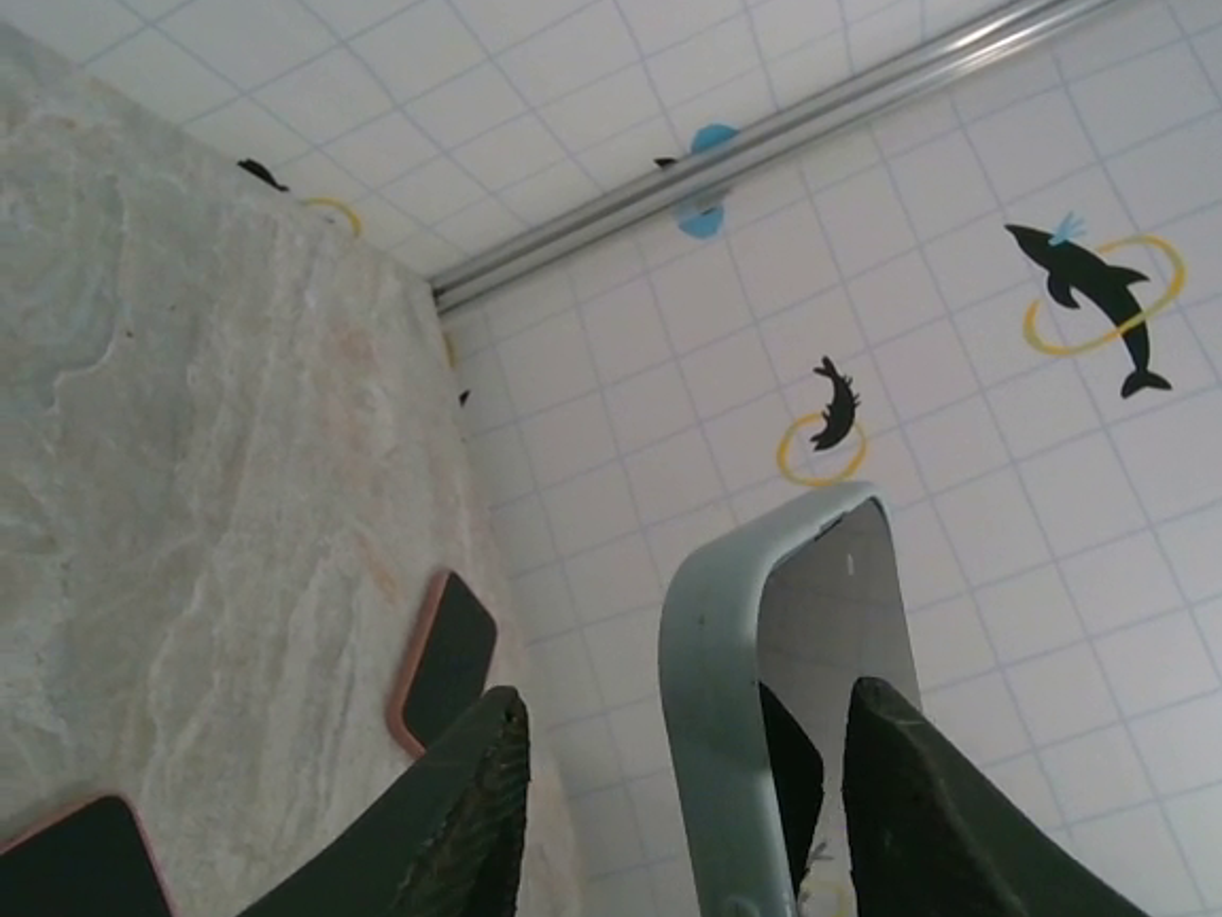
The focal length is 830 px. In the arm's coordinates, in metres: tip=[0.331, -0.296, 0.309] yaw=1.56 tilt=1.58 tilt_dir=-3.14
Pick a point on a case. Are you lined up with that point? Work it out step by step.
Case: at (722, 733)
Where the gripper would land, going straight down: (688, 725)
Error right in the image ≈ 0.000 m
Error up in the image ≈ -0.004 m
Image right, in the arm's axes = (cos(yaw), sin(yaw)) = (cos(1.56), sin(1.56)) = (0.011, 1.000)
Image up, in the arm's axes = (-sin(yaw), cos(yaw)) = (-1.000, 0.011)
Move = error right * image right + error up * image up = 0.000 * (0.011, 1.000) + (-0.004) * (-1.000, 0.011) = (0.004, 0.000) m
Goal = tip + move = (0.331, -0.296) + (0.004, 0.000) = (0.335, -0.296) m
Length of the move = sqrt(0.004^2 + 0.000^2) = 0.004 m
Lined up (within 0.02 m)? 0.004 < 0.02, so yes
